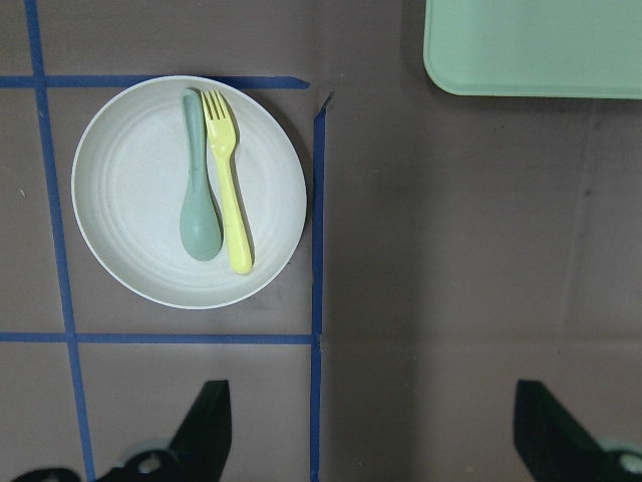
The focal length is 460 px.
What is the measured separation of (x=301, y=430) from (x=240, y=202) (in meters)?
0.242

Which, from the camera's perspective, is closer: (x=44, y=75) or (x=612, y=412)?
(x=44, y=75)

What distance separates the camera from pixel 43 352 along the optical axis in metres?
0.454

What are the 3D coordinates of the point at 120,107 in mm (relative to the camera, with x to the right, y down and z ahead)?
(-176, -114, 399)

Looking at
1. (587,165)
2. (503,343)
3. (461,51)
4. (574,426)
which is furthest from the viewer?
(503,343)

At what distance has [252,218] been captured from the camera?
16.79 inches

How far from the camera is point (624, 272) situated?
44.1cm

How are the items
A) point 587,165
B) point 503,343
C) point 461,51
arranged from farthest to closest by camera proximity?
point 503,343 → point 587,165 → point 461,51

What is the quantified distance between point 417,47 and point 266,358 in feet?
1.045

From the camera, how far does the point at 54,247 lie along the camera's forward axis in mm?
430

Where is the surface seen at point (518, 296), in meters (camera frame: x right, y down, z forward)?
(0.185, 0.054, 0.446)

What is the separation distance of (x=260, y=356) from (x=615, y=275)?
35.1 cm

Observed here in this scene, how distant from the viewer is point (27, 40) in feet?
1.273

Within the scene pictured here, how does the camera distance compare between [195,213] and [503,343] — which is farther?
[503,343]

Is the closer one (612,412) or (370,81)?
(370,81)

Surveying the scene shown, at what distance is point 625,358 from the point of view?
46.2 centimetres

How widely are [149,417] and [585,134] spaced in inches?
19.54

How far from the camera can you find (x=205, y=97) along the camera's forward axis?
1.297 ft

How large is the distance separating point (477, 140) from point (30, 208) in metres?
0.408

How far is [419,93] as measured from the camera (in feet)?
1.318

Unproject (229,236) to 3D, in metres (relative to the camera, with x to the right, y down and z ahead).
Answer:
(-0.087, -0.003, 0.421)

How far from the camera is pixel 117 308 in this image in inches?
17.50

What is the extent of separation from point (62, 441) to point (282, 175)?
35.8 centimetres
